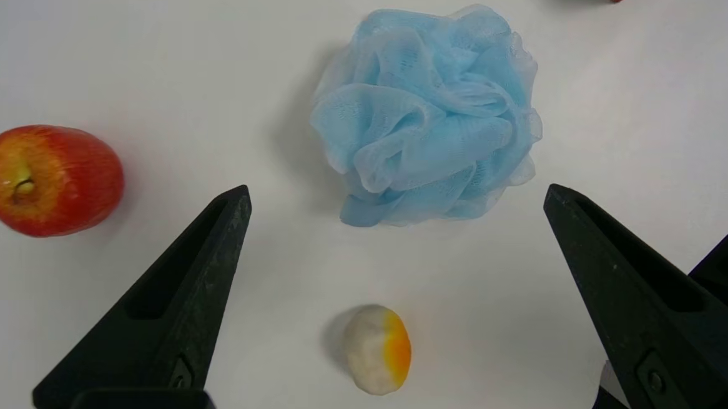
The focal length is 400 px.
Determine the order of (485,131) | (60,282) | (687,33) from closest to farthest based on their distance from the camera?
(485,131) < (687,33) < (60,282)

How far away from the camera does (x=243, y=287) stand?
0.342m

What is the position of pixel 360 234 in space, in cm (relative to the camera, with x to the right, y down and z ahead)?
(-0.3, 2.5, 32.8)

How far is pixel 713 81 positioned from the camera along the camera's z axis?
0.961ft

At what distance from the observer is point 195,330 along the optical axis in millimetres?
82

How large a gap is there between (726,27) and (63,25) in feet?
1.656

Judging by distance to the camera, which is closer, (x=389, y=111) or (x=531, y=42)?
(x=389, y=111)

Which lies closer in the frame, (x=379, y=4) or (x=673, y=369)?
(x=673, y=369)

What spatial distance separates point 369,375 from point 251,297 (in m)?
0.121

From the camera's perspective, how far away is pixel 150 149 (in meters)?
0.332

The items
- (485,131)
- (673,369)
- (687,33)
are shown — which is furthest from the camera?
(687,33)

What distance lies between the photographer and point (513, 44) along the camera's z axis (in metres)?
0.218

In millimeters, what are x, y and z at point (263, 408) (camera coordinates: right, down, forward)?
(-89, 183, 357)

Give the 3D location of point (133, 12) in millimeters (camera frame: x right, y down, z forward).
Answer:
(-182, -152, 318)

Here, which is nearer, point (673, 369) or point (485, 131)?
point (673, 369)

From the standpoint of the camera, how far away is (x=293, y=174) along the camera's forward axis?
0.326 metres

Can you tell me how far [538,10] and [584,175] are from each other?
0.423 ft

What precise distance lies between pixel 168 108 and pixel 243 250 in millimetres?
131

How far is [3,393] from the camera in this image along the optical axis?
1.228ft

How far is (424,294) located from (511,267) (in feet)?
0.240

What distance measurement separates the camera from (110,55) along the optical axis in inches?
12.74

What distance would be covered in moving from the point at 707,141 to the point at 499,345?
22.3cm

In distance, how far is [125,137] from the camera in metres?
0.332
